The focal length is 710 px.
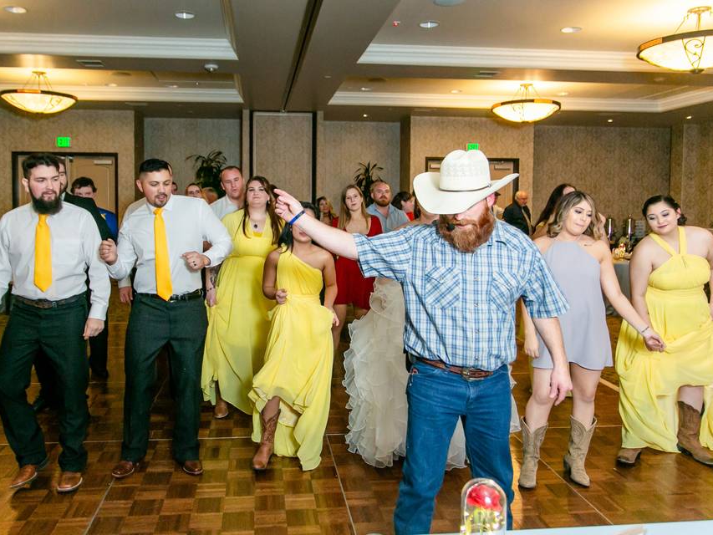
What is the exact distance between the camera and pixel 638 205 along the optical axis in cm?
1508

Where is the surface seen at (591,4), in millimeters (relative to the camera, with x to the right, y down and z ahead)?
(2207, -2470, 6682)

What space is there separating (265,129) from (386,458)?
9545 mm

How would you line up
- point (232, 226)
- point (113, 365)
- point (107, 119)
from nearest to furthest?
point (232, 226)
point (113, 365)
point (107, 119)

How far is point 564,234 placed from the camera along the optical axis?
3636 mm

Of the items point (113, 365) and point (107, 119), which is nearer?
point (113, 365)

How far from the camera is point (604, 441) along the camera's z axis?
4435mm

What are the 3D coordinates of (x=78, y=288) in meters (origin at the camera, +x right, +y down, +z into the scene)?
(-1.37, 0.11, 3.53)

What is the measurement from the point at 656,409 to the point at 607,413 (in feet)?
3.65

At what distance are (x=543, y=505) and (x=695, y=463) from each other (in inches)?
46.5

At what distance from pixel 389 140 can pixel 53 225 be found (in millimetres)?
11308

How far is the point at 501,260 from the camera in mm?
2361

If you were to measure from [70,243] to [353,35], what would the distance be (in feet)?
13.6

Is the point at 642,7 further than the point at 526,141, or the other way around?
the point at 526,141

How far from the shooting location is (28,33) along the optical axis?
783cm

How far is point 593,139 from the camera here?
14.9 m

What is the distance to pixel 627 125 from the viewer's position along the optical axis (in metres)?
14.6

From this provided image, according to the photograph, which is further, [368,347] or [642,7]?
[642,7]

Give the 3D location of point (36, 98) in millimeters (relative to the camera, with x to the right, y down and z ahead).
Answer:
(-4334, -2292, 9659)

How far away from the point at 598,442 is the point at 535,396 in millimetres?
1106

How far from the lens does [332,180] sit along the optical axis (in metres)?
14.3

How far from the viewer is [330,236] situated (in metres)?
2.32

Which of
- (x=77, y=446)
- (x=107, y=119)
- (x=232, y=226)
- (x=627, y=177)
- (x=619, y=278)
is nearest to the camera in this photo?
(x=77, y=446)
